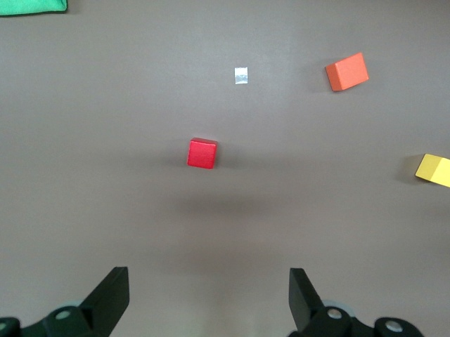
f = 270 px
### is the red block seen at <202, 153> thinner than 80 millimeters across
yes

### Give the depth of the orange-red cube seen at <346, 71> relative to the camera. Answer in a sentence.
The depth of the orange-red cube seen at <346, 71> is 477 millimeters.

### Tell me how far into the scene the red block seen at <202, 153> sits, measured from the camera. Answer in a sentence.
Seen from the camera, the red block seen at <202, 153> lies at a depth of 513 millimeters.

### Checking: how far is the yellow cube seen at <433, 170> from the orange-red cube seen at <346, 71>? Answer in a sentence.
The real-world distance between the yellow cube seen at <433, 170> and the orange-red cube seen at <346, 71> is approximately 265 millimeters.

